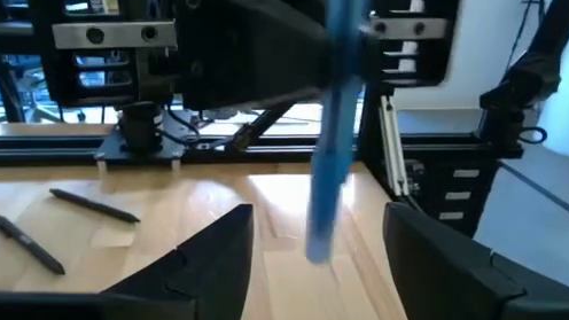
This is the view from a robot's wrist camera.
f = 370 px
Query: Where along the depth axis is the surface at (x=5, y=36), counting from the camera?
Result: Roughly 79 cm
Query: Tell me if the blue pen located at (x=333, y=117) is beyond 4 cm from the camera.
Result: Yes
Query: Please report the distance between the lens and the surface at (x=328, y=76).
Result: Roughly 9 cm
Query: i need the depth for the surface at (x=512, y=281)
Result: Roughly 6 cm
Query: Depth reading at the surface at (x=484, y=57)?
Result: Roughly 337 cm
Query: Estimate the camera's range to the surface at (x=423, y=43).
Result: Roughly 18 cm
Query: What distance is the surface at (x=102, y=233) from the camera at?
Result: Roughly 41 cm
